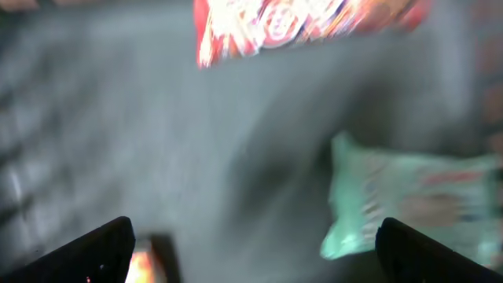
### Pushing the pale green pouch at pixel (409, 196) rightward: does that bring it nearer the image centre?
No

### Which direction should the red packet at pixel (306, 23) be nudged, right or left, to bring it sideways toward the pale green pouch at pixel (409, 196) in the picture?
Right

